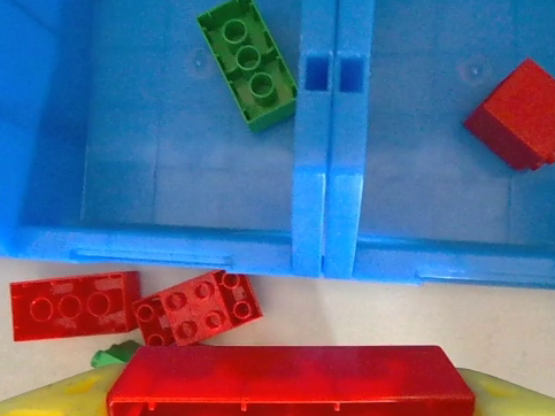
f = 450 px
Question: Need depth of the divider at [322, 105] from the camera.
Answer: The camera's distance to the divider at [322, 105] comes out to 141 millimeters.

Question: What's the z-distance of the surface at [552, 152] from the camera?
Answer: Looking through the camera, the surface at [552, 152] is about 209 millimeters away.

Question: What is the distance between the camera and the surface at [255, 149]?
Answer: In this image, the depth of the surface at [255, 149] is roughly 252 millimeters.

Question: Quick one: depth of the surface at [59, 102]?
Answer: The surface at [59, 102] lies at roughly 238 millimeters from the camera.

